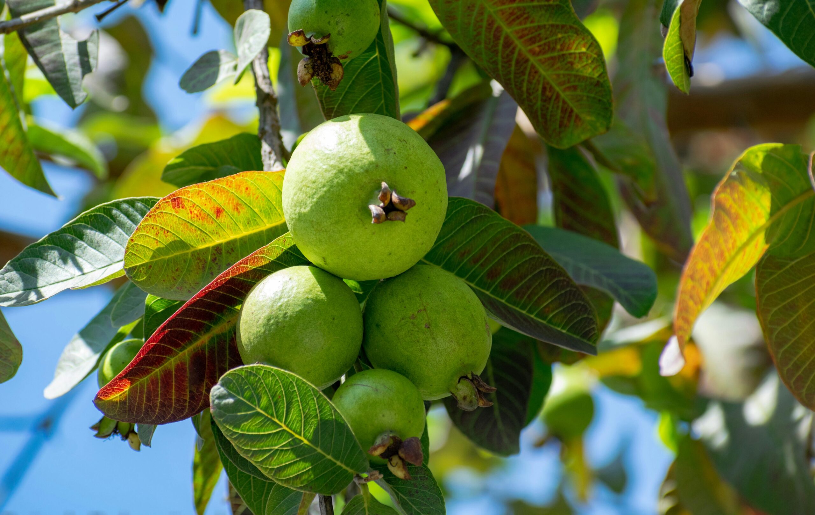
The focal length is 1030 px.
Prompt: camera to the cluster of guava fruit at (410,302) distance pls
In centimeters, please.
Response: 37.5

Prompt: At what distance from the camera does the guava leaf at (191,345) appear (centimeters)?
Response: 38.9

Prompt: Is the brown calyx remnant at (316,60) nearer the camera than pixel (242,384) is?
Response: no

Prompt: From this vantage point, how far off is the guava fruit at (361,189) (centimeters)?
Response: 36.3

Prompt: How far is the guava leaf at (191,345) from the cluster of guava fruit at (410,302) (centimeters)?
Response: 8.5

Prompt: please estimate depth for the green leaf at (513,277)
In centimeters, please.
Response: 43.2

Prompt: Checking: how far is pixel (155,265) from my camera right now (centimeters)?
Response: 39.6

